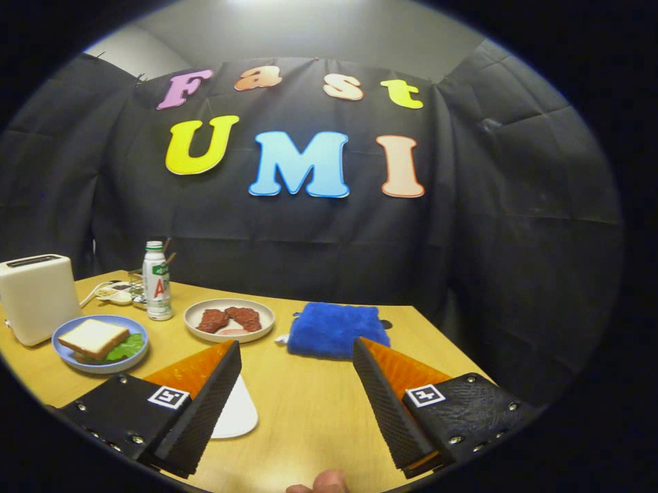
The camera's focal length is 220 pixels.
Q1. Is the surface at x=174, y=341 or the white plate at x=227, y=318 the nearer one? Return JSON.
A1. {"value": "surface at x=174, y=341"}

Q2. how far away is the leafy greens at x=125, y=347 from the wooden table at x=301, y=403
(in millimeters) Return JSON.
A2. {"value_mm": 302}

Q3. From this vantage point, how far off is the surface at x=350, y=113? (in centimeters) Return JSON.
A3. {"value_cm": 72.9}

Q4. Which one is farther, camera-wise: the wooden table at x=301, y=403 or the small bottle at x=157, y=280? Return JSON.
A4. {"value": "small bottle"}

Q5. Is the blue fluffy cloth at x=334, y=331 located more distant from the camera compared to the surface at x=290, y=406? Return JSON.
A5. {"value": true}

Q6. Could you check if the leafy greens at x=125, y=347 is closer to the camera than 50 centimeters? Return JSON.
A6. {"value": true}

